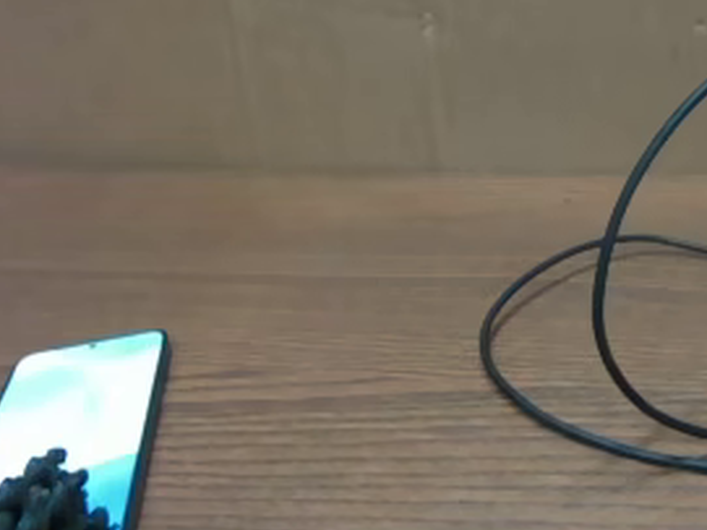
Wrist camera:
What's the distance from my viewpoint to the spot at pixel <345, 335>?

Its depth is about 46.7 centimetres.

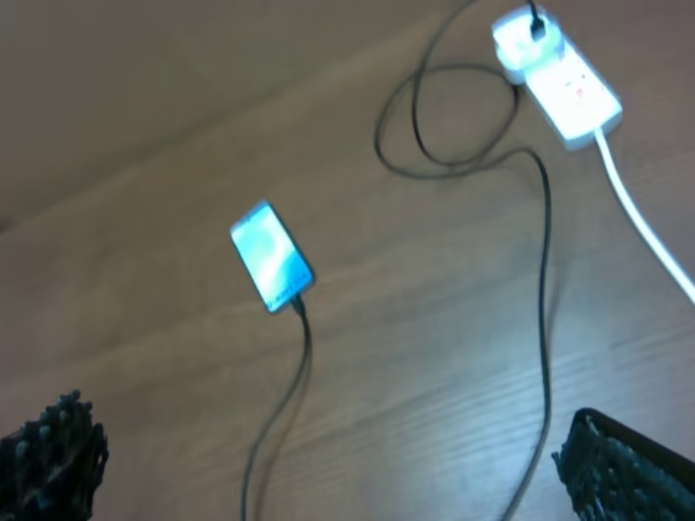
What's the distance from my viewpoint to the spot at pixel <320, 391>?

Its depth is about 52.0 centimetres.

